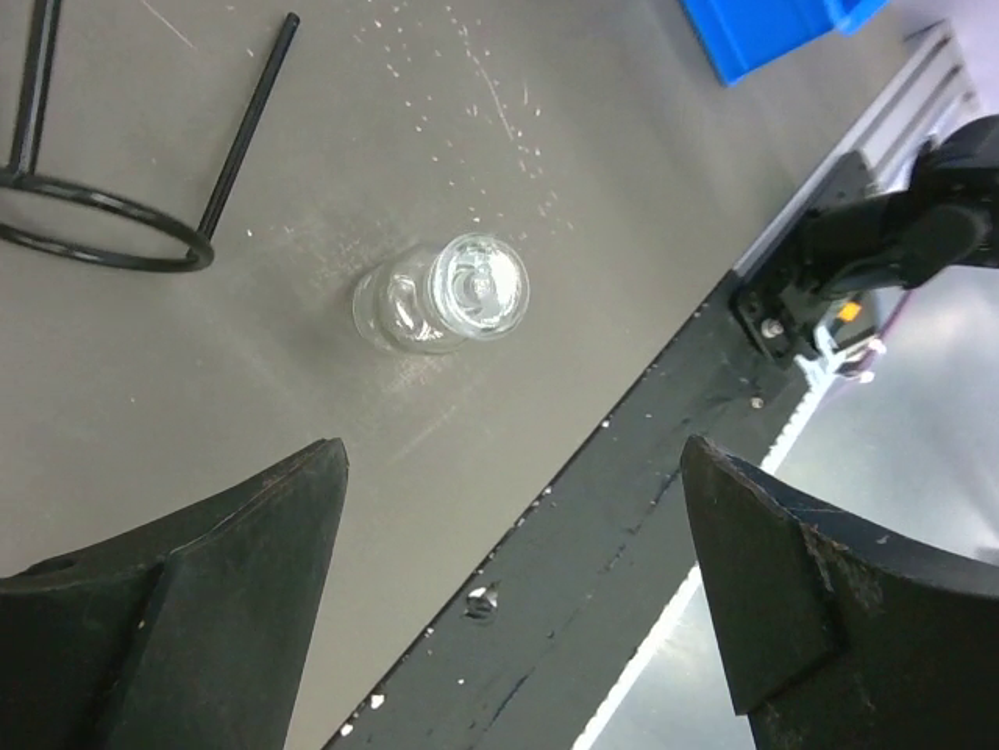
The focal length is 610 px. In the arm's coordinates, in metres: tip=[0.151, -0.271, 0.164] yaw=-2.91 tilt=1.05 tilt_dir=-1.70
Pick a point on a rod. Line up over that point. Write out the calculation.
Rod: at (238, 152)
Going straight down, the gripper lands at: (345, 440)
Offset right in the picture ~ -0.051 m
Offset up in the picture ~ 0.120 m
Picture right, in the arm's axes = (cos(yaw), sin(yaw)) = (cos(-2.91), sin(-2.91)) = (-0.973, -0.230)
Picture up, in the arm's axes = (-sin(yaw), cos(yaw)) = (0.230, -0.973)
Move = offset right * picture right + offset up * picture up = -0.051 * (-0.973, -0.230) + 0.120 * (0.230, -0.973) = (0.077, -0.105) m
Goal = tip + move = (0.151, -0.271) + (0.077, -0.105) = (0.228, -0.376) m
Length of the move = sqrt(0.077**2 + (-0.105)**2) = 0.130 m
Lined up already (within 0.02 m)? 0.130 >= 0.02, so no
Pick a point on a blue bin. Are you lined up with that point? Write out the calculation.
Blue bin: at (743, 32)
Going straight down, the gripper lands at: (345, 440)
Offset right in the picture ~ 0.240 m
Offset up in the picture ~ 0.257 m
Picture right, in the arm's axes = (cos(yaw), sin(yaw)) = (cos(-2.91), sin(-2.91)) = (-0.973, -0.230)
Picture up, in the arm's axes = (-sin(yaw), cos(yaw)) = (0.230, -0.973)
Move = offset right * picture right + offset up * picture up = 0.240 * (-0.973, -0.230) + 0.257 * (0.230, -0.973) = (-0.174, -0.305) m
Goal = tip + move = (0.151, -0.271) + (-0.174, -0.305) = (-0.023, -0.576) m
Length of the move = sqrt((-0.174)**2 + (-0.305)**2) = 0.351 m
Lined up (within 0.02 m)? 0.351 >= 0.02, so no
